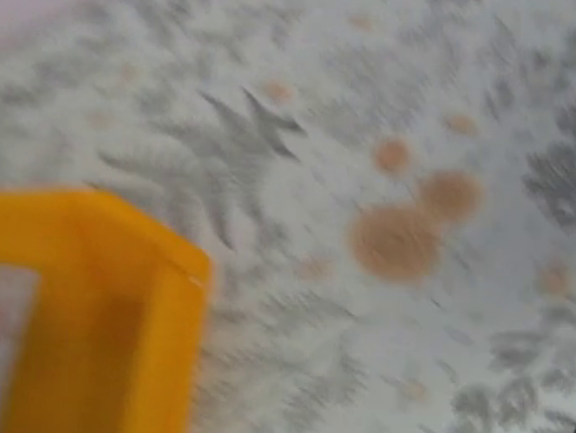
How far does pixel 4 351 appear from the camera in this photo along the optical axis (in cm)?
30.5

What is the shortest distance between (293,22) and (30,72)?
0.173 meters

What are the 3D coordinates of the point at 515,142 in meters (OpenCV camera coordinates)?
(0.123, -0.041, 0.409)

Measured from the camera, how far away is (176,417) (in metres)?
0.294

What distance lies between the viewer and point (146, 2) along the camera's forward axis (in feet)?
1.586

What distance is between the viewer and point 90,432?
1.067ft

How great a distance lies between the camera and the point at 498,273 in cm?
36.6

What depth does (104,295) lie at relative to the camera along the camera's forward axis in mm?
353

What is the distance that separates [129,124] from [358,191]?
0.464 feet

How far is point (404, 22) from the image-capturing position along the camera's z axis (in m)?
0.463

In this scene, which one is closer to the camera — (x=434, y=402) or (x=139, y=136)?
(x=434, y=402)

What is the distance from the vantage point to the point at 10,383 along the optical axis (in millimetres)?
334

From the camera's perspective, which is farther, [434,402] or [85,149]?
[85,149]

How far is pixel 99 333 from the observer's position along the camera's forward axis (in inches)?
13.88

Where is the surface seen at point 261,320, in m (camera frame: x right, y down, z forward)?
(-0.014, 0.050, 0.355)

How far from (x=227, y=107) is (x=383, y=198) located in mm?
109

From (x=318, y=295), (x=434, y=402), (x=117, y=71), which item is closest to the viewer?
(x=434, y=402)

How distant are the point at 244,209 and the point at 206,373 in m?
0.093

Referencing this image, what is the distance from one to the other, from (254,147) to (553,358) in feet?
0.613

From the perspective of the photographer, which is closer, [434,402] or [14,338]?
[14,338]

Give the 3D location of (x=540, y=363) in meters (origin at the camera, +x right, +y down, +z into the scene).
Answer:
(0.113, 0.066, 0.341)

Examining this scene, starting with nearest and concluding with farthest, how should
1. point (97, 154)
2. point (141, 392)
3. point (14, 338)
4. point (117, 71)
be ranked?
point (141, 392) → point (14, 338) → point (97, 154) → point (117, 71)

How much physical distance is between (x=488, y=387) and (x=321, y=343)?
0.077 metres
